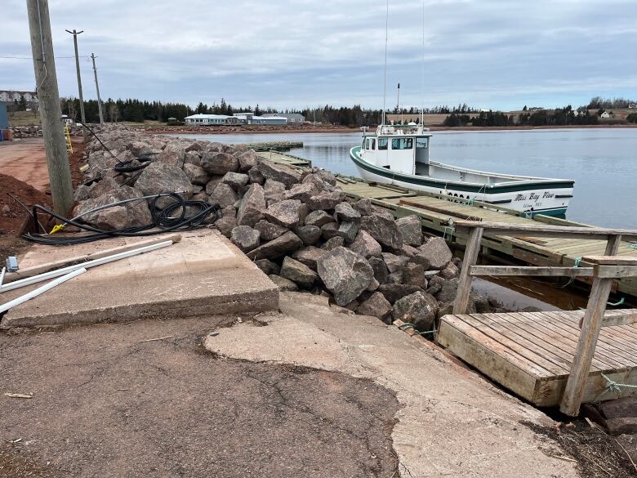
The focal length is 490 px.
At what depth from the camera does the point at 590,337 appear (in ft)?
10.9

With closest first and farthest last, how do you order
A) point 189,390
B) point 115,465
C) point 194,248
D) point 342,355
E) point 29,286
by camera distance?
point 115,465
point 189,390
point 342,355
point 29,286
point 194,248

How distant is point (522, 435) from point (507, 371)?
39.4 inches

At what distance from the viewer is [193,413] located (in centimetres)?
275

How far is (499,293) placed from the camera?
32.2 ft

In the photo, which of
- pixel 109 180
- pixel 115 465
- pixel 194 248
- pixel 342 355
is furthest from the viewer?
pixel 109 180

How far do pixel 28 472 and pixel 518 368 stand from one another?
3.20 metres

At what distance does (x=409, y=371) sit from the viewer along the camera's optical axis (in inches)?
142

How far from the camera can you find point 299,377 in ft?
10.6

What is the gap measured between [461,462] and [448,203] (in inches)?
500

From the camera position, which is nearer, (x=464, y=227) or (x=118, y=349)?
(x=118, y=349)

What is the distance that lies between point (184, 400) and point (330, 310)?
2.48 meters

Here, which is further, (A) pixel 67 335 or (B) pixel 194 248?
(B) pixel 194 248

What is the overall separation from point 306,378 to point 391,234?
14.6 ft

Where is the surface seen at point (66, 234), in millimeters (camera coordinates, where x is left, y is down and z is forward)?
(3257, -63, 6348)

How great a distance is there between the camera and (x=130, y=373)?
3162 millimetres

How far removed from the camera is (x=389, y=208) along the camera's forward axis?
14.0m

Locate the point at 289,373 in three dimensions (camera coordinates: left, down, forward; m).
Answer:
(0.19, 0.90, 3.27)

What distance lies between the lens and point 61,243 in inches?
229

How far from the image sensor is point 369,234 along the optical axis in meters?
7.12

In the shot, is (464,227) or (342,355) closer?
(342,355)

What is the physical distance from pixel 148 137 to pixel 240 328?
17297 mm

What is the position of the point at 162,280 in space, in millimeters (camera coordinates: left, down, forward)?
(1435, 382, 4504)
